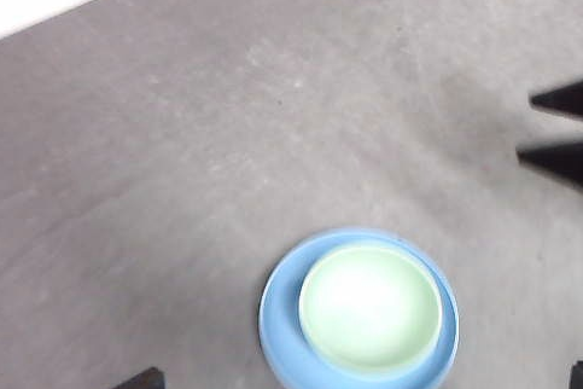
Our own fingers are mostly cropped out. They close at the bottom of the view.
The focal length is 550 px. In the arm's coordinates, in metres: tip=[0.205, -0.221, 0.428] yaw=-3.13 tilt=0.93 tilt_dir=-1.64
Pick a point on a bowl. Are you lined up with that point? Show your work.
Bowl: pixel (369, 307)
Going straight down, the gripper lands: below the picture
Gap right in the picture ~ 0.038 m
Gap up in the picture ~ 0.212 m
Picture right, in the arm's axes = (cos(yaw), sin(yaw)) = (cos(-3.13), sin(-3.13)) = (-1.000, -0.012)
Picture up, in the arm's axes = (-sin(yaw), cos(yaw)) = (0.012, -1.000)
Move = gap right * picture right + gap up * picture up = 0.038 * (-1.000, -0.012) + 0.212 * (0.012, -1.000) = (-0.035, -0.212) m
Target = tip + move = (0.205, -0.221) + (-0.035, -0.212) = (0.170, -0.433) m
Distance to move = sqrt((-0.035)**2 + (-0.212)**2) = 0.215 m
Lined up (within 0.02 m)? 0.215 >= 0.02, so no
